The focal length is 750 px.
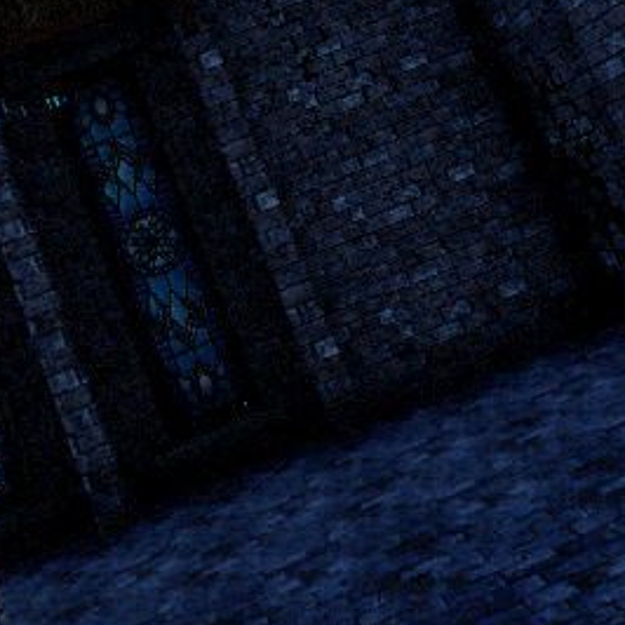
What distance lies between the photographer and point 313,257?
949cm

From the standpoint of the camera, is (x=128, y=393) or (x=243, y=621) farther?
(x=128, y=393)

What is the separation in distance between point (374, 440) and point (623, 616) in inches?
179

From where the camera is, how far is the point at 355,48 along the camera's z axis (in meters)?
9.37

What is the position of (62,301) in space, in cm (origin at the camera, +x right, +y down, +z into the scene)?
(-317, -18, 936)

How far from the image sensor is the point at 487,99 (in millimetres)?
9623

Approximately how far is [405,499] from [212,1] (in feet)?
20.6

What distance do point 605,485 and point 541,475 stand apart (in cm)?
60

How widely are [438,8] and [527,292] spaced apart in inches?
149

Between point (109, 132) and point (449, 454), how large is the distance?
5.67 metres

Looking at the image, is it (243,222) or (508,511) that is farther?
(243,222)

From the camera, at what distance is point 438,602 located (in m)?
5.21

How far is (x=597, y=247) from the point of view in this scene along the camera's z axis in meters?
9.41

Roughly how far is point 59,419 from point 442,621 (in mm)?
5924

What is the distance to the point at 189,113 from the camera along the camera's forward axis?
9.37 metres

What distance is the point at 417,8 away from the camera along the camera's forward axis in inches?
371

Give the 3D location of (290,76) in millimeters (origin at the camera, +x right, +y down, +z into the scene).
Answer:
(-287, -3062, 9294)

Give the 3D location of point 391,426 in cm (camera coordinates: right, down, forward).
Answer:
(85, 119, 918)

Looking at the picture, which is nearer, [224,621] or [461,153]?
[224,621]

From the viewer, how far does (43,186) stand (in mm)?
9220

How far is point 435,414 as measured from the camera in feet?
29.4
